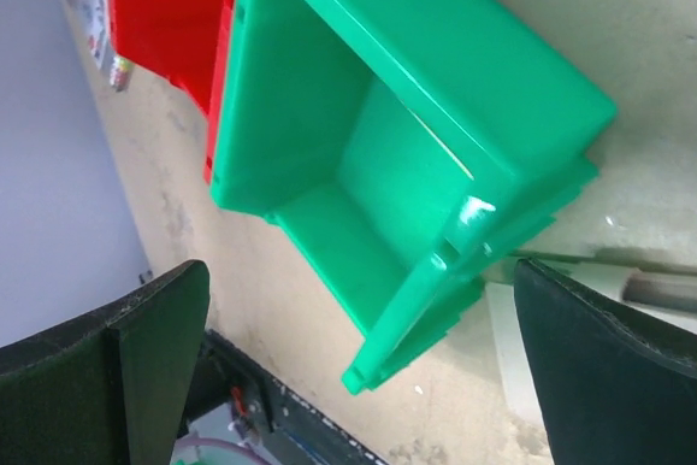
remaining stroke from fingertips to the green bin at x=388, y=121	4 in.
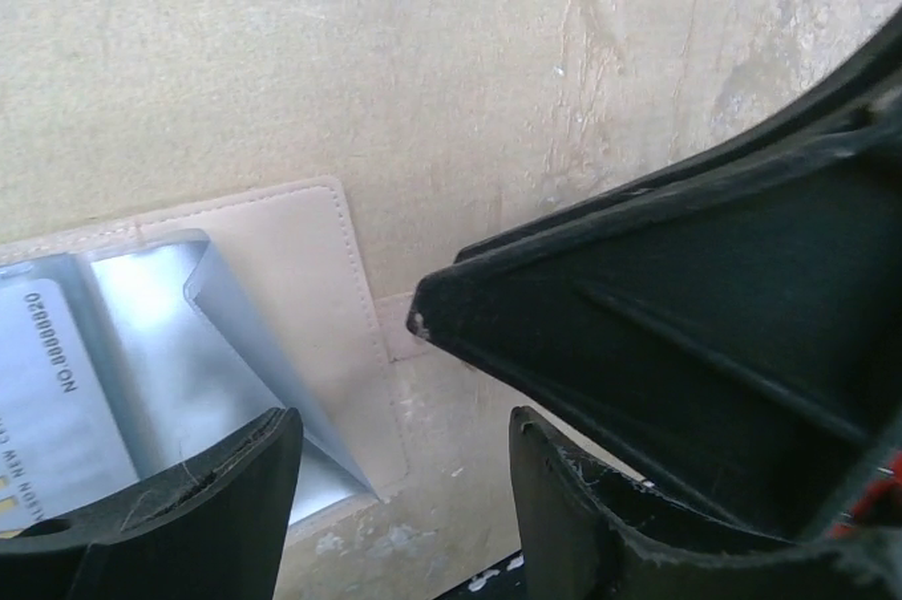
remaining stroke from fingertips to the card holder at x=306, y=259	2 in.
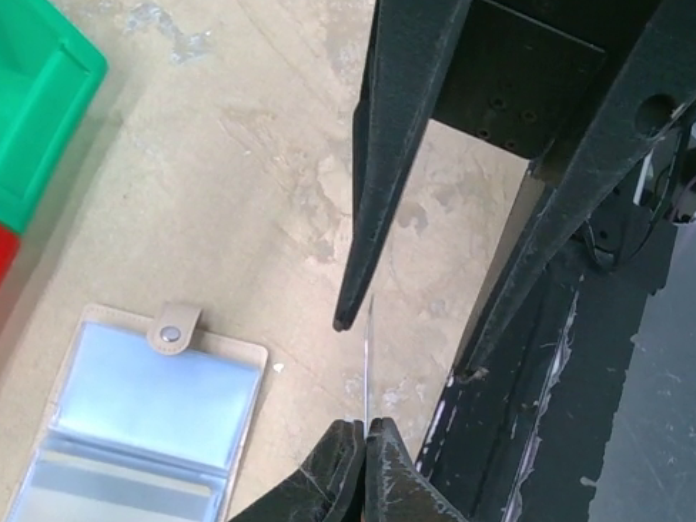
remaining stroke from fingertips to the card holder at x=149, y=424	4 in.
